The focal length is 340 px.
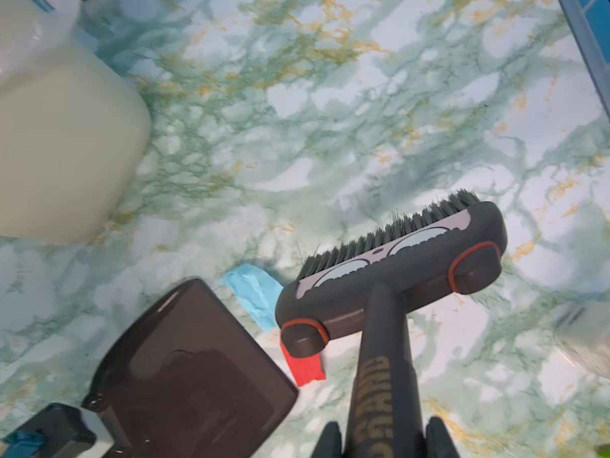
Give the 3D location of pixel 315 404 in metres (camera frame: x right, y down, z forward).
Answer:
(0.012, 0.155, 0.317)

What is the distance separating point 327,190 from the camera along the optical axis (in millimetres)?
360

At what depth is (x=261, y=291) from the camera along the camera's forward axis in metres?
0.343

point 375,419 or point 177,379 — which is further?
point 177,379

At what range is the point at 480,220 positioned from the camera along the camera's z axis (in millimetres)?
151

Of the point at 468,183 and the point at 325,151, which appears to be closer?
the point at 468,183

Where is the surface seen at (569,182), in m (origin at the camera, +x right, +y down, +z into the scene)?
(0.251, -0.043, 0.282)

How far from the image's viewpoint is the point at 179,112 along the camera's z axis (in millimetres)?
439

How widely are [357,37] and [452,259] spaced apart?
32.2cm

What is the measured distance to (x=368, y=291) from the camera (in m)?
0.157

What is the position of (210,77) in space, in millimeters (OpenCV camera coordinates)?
(-104, -165, 437)

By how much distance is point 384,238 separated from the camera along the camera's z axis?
18.7 centimetres

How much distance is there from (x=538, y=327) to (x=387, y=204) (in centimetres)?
17.6

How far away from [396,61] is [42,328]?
0.471 metres

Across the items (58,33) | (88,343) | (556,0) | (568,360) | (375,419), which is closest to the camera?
(375,419)

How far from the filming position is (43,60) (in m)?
0.295

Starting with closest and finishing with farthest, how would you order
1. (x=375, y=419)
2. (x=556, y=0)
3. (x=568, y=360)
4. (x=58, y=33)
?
1. (x=375, y=419)
2. (x=568, y=360)
3. (x=58, y=33)
4. (x=556, y=0)

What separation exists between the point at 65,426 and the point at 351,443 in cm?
23.9

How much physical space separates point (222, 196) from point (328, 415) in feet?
0.785

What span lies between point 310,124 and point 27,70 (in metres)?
0.224

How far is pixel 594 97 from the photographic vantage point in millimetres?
290

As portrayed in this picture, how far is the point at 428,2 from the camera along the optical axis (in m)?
0.369

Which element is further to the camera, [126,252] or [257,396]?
[126,252]
